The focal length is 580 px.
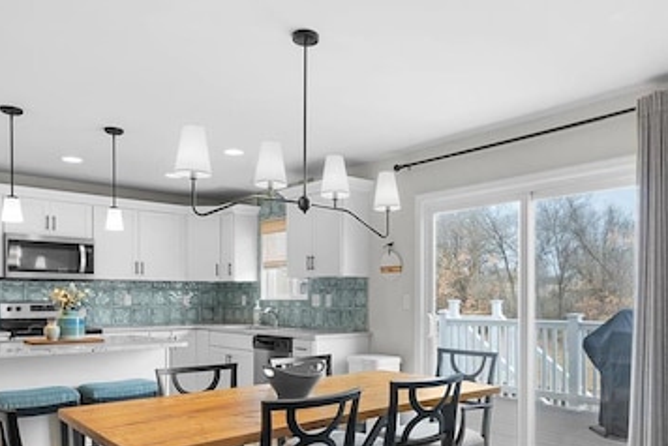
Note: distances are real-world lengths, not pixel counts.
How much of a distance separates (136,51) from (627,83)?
2.65 metres

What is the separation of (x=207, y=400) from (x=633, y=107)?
2.87m

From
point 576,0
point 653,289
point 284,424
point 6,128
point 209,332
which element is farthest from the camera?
point 209,332

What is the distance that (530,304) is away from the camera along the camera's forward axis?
3.92 meters

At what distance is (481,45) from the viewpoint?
9.56 feet

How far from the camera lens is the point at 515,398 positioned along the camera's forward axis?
13.3 ft

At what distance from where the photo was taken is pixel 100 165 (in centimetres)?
570

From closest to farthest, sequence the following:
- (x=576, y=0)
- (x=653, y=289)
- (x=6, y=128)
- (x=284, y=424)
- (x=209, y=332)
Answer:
(x=284, y=424)
(x=576, y=0)
(x=653, y=289)
(x=6, y=128)
(x=209, y=332)

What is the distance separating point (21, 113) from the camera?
4.13 meters

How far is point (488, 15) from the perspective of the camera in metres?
2.61

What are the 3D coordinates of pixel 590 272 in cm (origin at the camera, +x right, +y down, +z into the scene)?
(168, 33, 369)

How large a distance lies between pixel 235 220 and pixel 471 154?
3.10 m

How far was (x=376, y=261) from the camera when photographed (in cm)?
511

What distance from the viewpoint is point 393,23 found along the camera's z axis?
2712 mm

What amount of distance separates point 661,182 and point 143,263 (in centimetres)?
513

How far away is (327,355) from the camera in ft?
15.9

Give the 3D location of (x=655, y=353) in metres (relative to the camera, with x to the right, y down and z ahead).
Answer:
(1.76, 0.71, 3.01)

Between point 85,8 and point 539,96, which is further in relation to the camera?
point 539,96

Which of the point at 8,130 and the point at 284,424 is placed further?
the point at 8,130

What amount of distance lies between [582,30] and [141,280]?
5264 millimetres

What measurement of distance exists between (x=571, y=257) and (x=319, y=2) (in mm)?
2345

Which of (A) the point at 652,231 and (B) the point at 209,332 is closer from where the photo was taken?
(A) the point at 652,231

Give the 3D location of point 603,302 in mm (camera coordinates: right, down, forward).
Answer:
(1740, 516, 3607)
